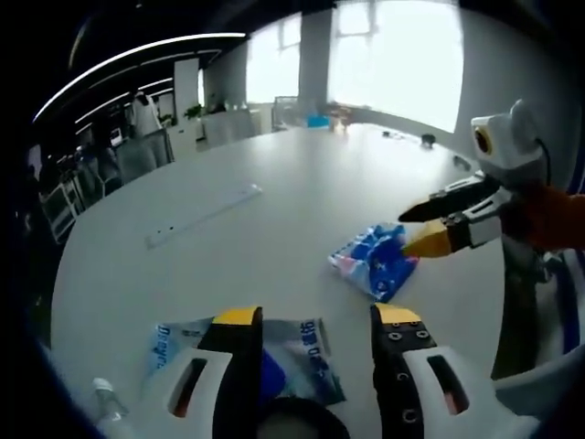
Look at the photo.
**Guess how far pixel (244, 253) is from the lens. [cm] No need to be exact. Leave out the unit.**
30

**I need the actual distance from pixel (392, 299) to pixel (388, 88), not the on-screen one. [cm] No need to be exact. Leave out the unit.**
242

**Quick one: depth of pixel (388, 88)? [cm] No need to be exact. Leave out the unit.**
174

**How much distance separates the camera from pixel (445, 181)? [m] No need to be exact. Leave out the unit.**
0.60

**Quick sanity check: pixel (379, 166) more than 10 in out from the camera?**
yes

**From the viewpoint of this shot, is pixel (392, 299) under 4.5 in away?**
no

